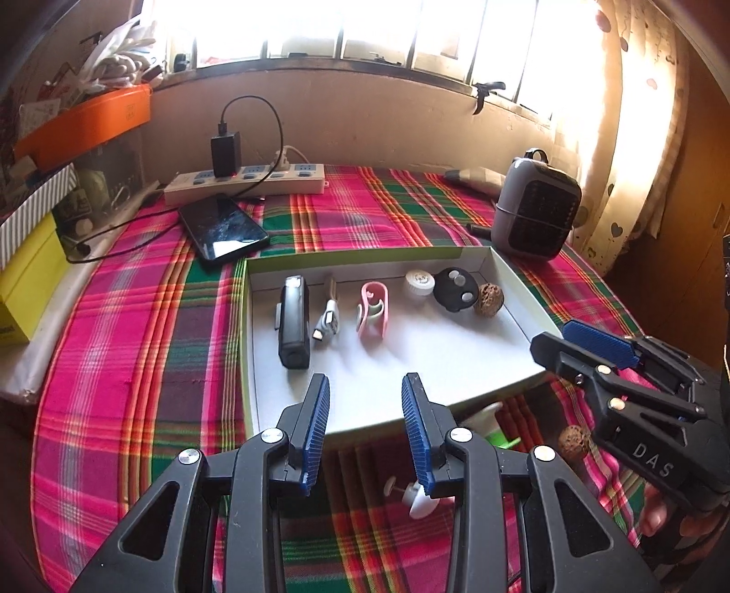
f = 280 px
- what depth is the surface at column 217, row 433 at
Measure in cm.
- 14.6 centimetres
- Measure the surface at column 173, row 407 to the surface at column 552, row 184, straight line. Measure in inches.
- 16.9 inches
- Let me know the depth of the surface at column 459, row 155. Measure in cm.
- 54.5 centimetres
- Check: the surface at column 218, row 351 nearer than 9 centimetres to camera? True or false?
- False
